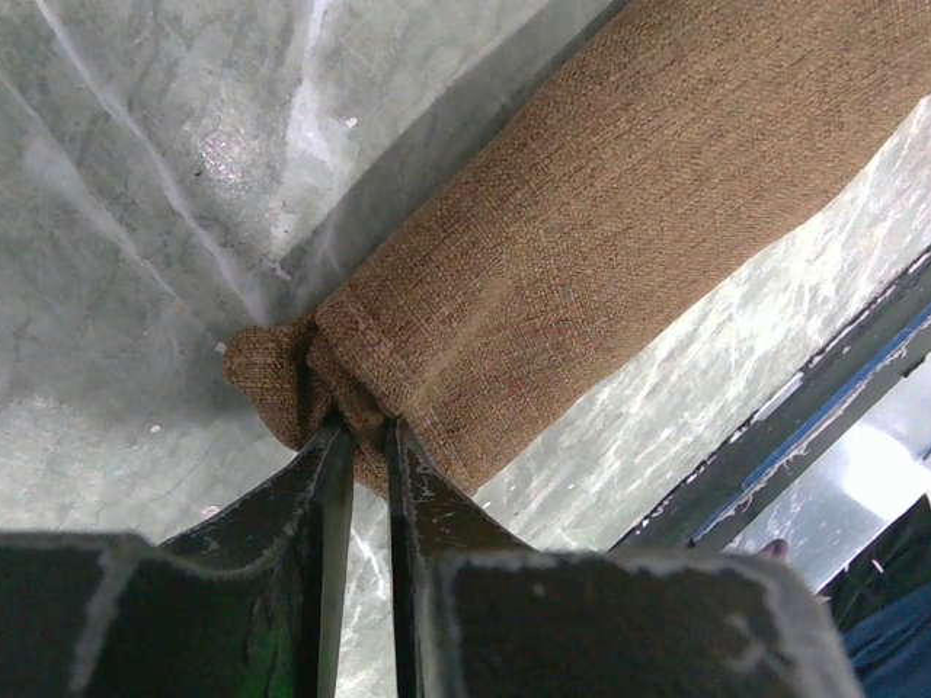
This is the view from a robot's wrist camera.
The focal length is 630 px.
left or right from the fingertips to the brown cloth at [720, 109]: right
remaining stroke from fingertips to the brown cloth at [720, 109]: 1.5 in
